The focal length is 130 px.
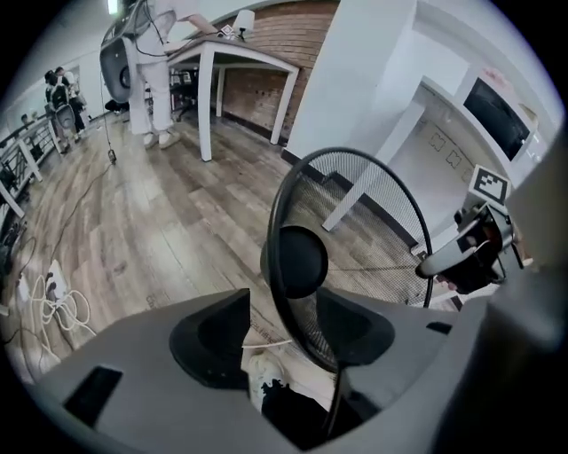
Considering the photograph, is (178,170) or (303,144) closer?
(178,170)

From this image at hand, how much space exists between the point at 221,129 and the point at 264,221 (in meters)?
1.393

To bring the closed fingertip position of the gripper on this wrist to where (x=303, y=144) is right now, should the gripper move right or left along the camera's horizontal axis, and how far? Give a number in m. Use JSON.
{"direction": "right", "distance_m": 0.151}

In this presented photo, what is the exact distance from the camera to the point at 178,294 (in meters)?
0.370

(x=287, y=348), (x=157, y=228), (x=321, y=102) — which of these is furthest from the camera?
(x=321, y=102)

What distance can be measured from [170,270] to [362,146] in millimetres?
1307

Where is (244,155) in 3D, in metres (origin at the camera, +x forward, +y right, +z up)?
(0.994, -0.305, 0.562)

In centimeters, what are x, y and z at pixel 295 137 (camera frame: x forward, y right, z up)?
(92.4, 10.7, 67.2)

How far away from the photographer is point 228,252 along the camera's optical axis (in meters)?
0.519

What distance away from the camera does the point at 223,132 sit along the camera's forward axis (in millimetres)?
1211

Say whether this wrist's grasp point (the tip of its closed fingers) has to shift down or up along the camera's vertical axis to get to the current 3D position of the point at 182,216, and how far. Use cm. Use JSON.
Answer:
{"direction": "up", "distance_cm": 9.1}

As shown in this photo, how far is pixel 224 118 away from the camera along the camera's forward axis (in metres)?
1.551

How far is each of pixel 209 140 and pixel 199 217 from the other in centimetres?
55.9

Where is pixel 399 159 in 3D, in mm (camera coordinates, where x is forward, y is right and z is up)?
(676, 792, 444)

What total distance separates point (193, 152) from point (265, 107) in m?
0.884

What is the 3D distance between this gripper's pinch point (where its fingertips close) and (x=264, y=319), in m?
0.415

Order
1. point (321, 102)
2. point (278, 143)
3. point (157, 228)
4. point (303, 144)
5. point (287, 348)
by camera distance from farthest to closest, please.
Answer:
point (278, 143), point (303, 144), point (321, 102), point (157, 228), point (287, 348)

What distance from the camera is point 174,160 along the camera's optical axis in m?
0.773

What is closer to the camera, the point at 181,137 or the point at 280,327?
the point at 280,327

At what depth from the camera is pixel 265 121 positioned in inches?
48.15

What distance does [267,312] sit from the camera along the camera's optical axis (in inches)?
16.79

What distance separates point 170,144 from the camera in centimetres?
87.4

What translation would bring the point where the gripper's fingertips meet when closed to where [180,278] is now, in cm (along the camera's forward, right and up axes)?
(29.3, -38.0, -14.6)

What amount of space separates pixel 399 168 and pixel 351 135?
0.412 m

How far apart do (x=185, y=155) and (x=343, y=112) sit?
114.1 cm

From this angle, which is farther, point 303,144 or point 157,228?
point 303,144

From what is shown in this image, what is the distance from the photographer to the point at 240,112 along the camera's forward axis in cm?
134.5
